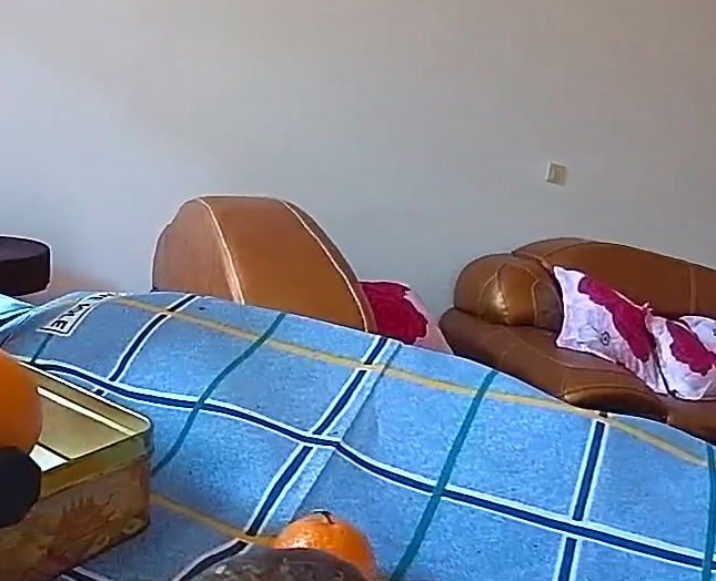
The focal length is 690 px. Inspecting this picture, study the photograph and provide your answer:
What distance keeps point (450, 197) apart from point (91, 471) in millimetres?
2632

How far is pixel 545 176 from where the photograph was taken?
114.51 inches

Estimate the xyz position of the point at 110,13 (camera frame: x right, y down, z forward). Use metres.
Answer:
(-0.868, -1.068, 2.275)

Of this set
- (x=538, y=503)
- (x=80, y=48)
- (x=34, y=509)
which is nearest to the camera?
(x=34, y=509)

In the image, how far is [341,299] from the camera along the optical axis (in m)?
1.36

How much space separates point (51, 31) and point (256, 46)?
2.516ft

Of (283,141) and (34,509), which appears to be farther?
(283,141)

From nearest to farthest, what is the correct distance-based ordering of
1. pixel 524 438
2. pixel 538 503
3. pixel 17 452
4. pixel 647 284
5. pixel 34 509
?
pixel 17 452
pixel 34 509
pixel 538 503
pixel 524 438
pixel 647 284

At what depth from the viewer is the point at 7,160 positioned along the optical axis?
2.27 metres

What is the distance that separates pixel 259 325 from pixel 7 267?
1696 mm

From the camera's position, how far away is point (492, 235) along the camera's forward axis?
289.1cm

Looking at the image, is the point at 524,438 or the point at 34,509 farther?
the point at 524,438

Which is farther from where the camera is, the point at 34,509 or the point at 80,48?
the point at 80,48

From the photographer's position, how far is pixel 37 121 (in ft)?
7.48

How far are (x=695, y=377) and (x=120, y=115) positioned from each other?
2.34 meters

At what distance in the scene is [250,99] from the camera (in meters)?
2.50

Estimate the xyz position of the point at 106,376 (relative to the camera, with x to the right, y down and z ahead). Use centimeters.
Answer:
(-17.1, 5.6, 44.0)

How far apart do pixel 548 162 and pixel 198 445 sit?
2.77 metres

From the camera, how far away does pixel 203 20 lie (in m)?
2.38

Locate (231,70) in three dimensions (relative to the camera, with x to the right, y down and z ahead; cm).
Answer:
(-45.0, -84.4, 245.5)

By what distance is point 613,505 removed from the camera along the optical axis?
13.31 inches

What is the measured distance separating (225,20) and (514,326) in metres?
1.57

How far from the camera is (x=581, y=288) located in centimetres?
249.9
